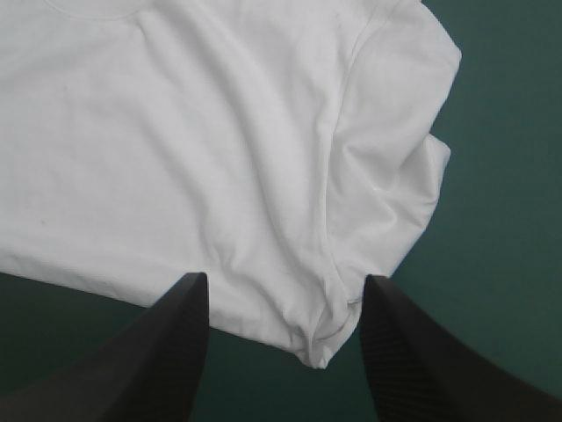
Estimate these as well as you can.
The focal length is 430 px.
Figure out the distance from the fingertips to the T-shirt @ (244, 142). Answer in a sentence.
The T-shirt is 0.220m away.

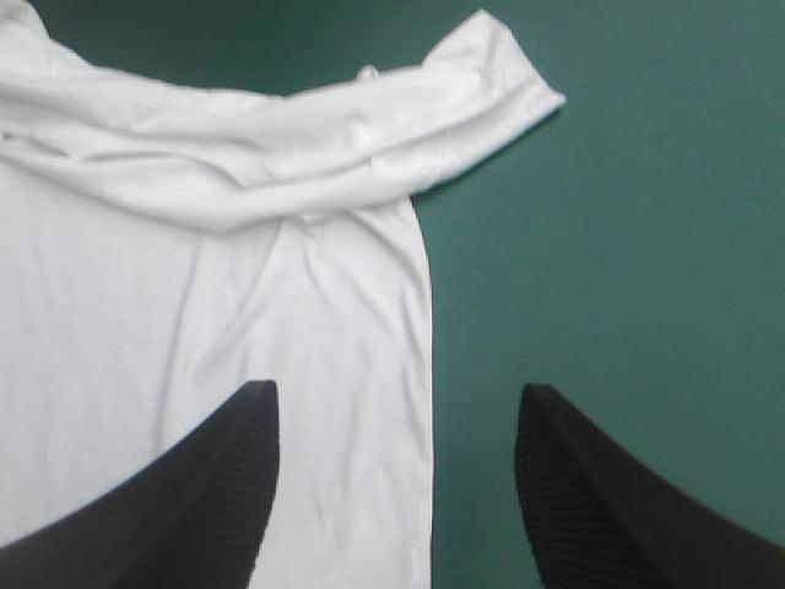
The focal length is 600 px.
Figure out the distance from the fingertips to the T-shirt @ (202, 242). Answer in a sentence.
The T-shirt is 0.365m away.

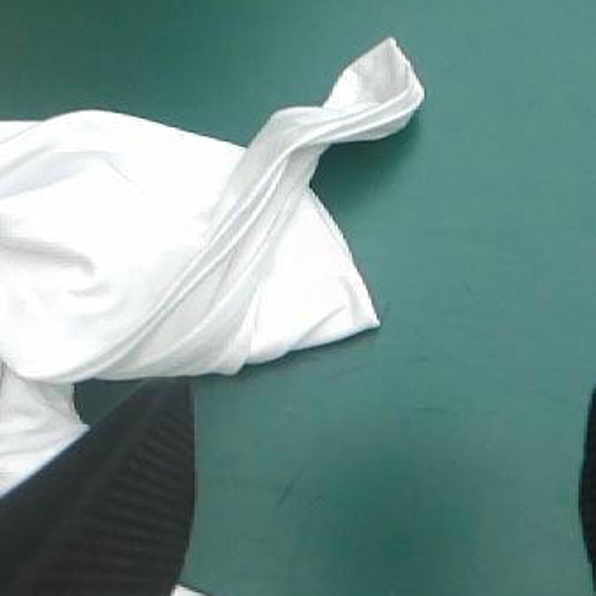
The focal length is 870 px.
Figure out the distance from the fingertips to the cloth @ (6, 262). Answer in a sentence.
The cloth is 0.277m away.

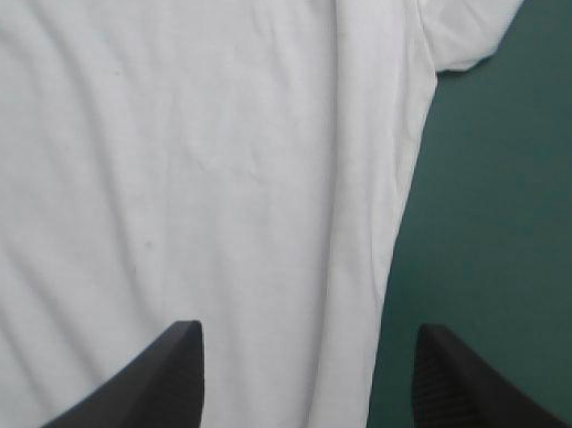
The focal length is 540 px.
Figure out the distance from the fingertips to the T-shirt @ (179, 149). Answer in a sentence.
The T-shirt is 0.202m away.

